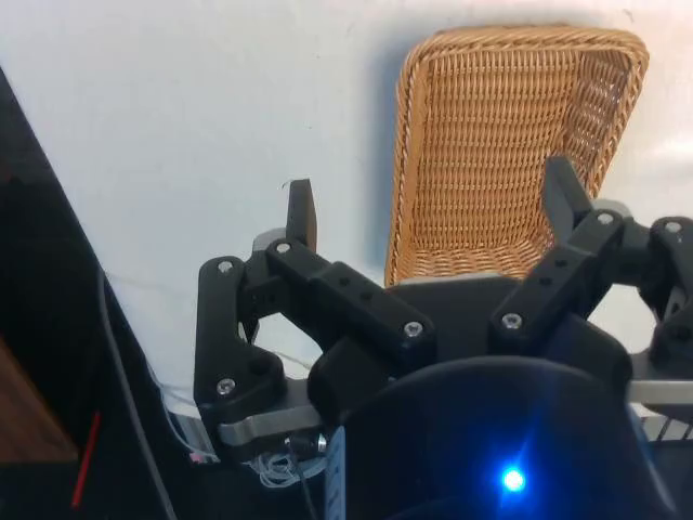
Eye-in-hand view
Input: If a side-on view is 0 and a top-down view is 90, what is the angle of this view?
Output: 45°
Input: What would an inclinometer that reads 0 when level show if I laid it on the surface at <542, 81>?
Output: 2°
